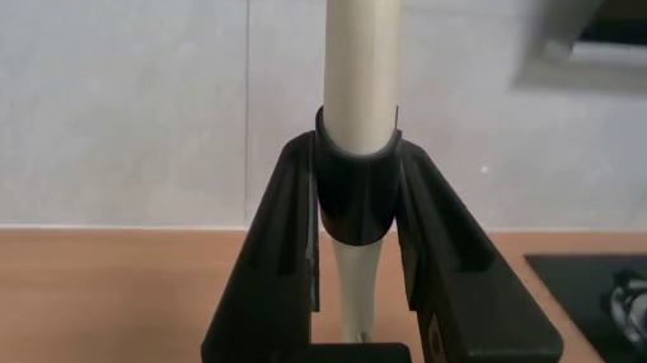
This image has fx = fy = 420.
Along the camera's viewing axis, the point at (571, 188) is 82 cm out.
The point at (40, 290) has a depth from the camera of 55 cm.
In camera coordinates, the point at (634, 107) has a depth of 72 cm.
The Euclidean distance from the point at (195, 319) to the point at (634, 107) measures 82 cm.
